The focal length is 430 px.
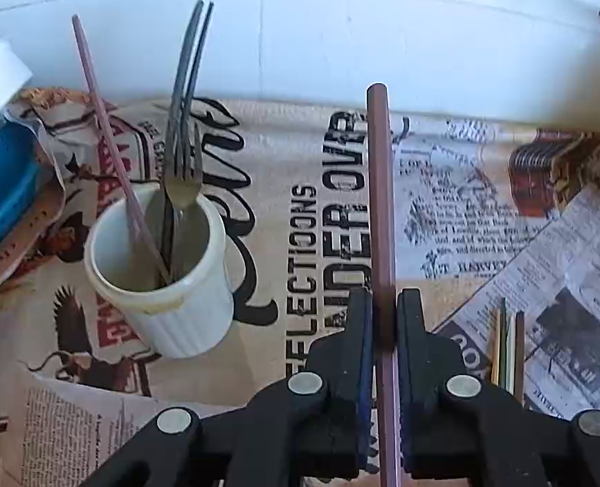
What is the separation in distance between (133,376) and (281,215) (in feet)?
0.624

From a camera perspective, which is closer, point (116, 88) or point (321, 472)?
point (321, 472)

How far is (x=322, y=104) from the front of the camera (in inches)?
16.06

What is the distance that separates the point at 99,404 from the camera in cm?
27.5

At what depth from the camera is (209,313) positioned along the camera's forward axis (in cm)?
27.1

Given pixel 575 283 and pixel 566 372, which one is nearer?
pixel 566 372

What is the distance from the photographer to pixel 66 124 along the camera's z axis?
14.74 inches

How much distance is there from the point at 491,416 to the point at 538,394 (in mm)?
266

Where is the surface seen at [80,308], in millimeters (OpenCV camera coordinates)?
(-185, 58, 320)

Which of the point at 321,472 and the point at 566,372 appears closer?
the point at 321,472

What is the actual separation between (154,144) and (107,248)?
0.198 metres

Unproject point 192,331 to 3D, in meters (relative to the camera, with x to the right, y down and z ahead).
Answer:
(-0.072, 0.058, 0.273)

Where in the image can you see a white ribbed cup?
[167,283]

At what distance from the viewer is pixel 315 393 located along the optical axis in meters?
0.082

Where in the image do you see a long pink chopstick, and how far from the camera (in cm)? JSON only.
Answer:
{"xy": [383, 193], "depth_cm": 13.3}

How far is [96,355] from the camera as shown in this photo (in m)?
0.297

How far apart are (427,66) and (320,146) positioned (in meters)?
0.136

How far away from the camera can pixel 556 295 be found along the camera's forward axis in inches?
12.94

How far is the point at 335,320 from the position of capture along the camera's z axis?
1.062 ft
